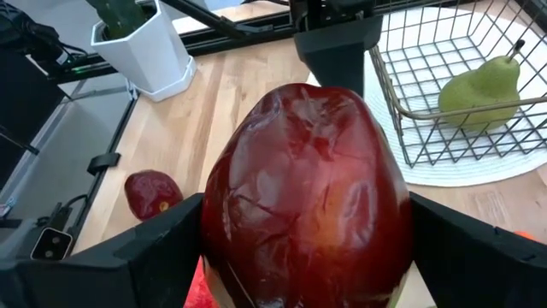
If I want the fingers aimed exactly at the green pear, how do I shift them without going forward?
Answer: right: 223 mm, up: 20 mm
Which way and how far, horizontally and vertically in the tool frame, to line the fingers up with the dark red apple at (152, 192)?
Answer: left: 165 mm, down: 110 mm
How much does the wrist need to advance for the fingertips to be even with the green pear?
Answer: around 219 mm
